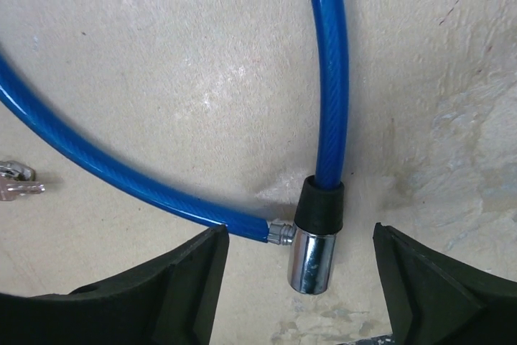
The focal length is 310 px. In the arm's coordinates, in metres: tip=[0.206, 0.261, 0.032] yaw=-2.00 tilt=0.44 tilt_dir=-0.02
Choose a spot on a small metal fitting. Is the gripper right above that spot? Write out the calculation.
Small metal fitting: at (281, 231)
Spot straight below the gripper: (303, 245)
Offset right in the picture ≈ -0.013 m
Offset up in the picture ≈ 0.000 m
Picture right, in the arm's axes = (cos(yaw), sin(yaw)) = (cos(-2.00), sin(-2.00)) = (-0.416, -0.909)
Picture up, in the arm's axes = (-sin(yaw), cos(yaw)) = (0.909, -0.416)
Move = offset right × picture right + offset up × picture up = -0.013 × (-0.416, -0.909) + 0.000 × (0.909, -0.416) = (0.005, 0.012) m
Target = tip + move = (0.206, 0.261) + (0.005, 0.012) = (0.211, 0.273) m
Distance to move = √(0.005² + 0.012²) = 0.013 m
Lined up (within 0.02 m)? 0.013 < 0.02, so yes
